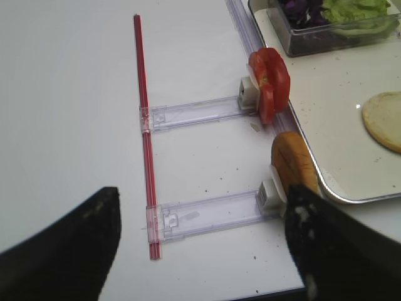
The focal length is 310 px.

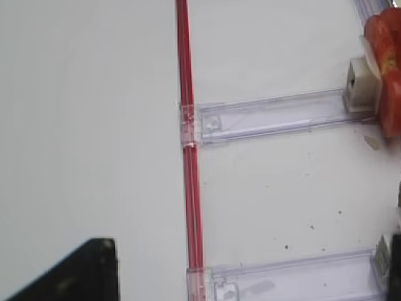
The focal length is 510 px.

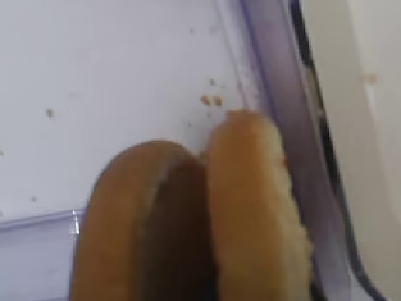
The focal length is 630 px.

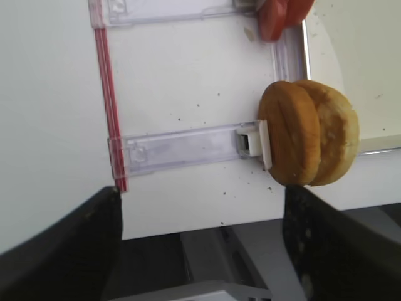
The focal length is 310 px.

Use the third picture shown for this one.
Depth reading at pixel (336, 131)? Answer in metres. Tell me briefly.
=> That's 0.143 m.
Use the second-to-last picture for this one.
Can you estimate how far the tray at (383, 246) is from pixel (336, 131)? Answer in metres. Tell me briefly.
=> Just about 0.041 m.
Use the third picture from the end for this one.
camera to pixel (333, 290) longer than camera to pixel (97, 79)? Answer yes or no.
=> no
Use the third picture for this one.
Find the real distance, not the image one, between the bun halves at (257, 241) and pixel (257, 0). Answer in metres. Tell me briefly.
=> Close to 0.075 m.
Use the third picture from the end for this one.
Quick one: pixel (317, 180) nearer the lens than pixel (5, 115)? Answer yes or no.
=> yes
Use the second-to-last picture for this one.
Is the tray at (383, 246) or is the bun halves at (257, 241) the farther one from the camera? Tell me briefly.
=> That would be the tray.
